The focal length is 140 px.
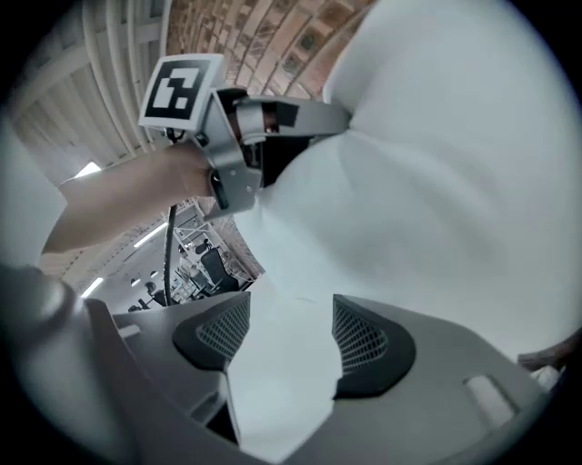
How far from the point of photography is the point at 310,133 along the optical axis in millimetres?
119

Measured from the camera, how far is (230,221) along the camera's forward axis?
3.861 feet

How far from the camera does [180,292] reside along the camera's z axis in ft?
8.056

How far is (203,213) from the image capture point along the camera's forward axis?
214.1cm

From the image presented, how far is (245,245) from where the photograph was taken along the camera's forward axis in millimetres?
1295

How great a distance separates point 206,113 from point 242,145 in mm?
45

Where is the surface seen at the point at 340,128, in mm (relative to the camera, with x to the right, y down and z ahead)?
(52, -106, 122)

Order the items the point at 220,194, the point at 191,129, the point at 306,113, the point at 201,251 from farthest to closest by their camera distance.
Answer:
the point at 201,251 > the point at 220,194 > the point at 306,113 > the point at 191,129

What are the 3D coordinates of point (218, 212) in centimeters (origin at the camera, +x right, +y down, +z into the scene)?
(-8.1, -1.8, 14.1)

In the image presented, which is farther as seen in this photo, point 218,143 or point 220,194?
point 220,194

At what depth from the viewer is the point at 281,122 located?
0.110 metres

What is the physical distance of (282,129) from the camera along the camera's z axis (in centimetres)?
11.3

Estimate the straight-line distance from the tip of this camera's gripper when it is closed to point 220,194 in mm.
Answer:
115

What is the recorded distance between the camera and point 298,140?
141mm

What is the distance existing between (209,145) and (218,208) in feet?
0.213

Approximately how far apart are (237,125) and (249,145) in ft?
0.081

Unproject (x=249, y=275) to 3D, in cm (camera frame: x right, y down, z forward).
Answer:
(-79.9, 90.8, 247.2)

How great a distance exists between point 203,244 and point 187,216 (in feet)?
3.257

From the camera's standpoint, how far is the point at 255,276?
7.063 feet

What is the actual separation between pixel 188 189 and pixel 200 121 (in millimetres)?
67

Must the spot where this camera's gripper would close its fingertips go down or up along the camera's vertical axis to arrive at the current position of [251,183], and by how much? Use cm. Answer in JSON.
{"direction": "up", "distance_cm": 9.9}

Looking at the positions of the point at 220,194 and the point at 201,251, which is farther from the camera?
the point at 201,251

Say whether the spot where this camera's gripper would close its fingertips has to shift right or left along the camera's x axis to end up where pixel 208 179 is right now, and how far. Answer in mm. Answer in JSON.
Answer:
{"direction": "left", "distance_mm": 79}

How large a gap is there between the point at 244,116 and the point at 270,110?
0.086ft

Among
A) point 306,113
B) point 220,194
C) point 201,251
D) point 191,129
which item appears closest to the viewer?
point 191,129

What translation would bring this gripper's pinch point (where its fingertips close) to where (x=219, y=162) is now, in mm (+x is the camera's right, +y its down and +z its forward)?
(-60, -115, 6)
